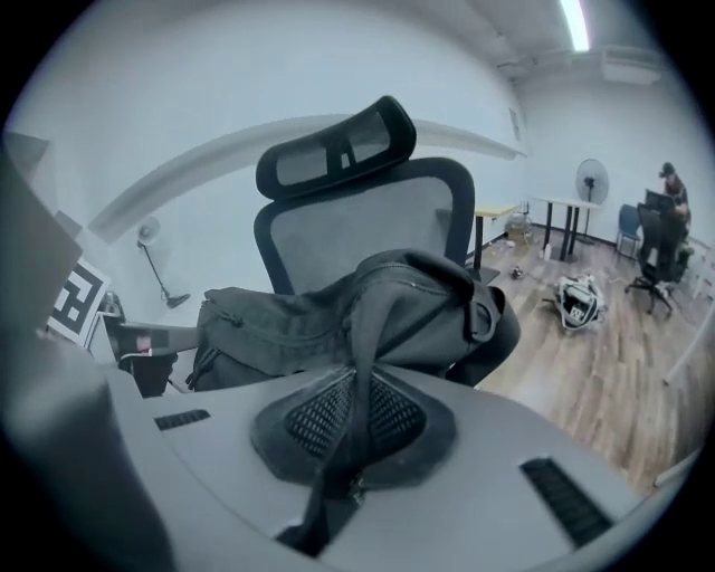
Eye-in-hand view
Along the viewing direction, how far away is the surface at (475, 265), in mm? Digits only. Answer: 1527
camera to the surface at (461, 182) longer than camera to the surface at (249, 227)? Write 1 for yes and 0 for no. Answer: 0
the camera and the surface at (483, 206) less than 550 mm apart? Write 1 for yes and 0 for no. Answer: 0
